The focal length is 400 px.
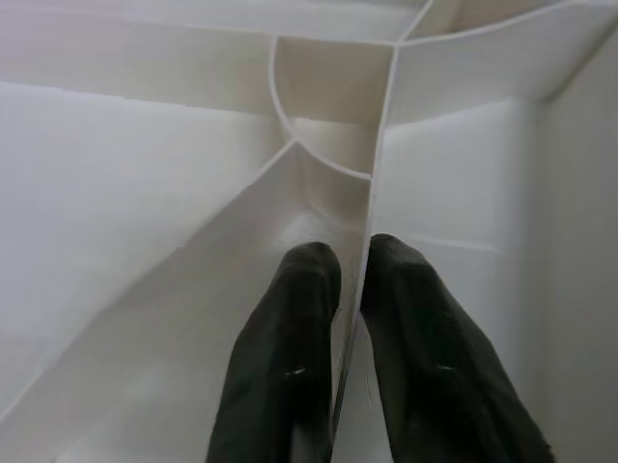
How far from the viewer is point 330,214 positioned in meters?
0.115

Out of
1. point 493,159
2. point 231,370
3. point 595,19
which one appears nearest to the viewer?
point 231,370

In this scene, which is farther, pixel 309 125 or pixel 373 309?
pixel 309 125

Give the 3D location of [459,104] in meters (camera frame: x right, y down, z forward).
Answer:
(0.048, -0.040, 0.126)

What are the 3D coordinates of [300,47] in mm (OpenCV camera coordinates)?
(-3, -51, 110)

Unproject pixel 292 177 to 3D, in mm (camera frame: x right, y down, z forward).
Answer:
(-6, -15, 115)

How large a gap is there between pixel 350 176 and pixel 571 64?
2.79 inches

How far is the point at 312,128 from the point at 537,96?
0.073 meters

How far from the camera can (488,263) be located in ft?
0.360

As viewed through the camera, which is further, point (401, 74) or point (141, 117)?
point (141, 117)

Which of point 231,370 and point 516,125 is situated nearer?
point 231,370

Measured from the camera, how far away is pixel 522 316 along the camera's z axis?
10.4 cm

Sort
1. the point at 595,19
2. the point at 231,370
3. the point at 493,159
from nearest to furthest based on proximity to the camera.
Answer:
the point at 231,370
the point at 595,19
the point at 493,159

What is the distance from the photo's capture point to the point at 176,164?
13.6 cm

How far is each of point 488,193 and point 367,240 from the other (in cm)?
5.5

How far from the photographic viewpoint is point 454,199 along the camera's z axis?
0.121 m

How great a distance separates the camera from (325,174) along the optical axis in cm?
11.1

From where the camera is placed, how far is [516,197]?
0.401 ft

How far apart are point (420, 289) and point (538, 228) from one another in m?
0.072

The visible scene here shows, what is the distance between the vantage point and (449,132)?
12.9cm

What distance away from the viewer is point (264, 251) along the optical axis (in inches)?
4.52

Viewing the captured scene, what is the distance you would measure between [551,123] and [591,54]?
21 millimetres

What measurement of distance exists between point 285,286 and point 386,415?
30 mm
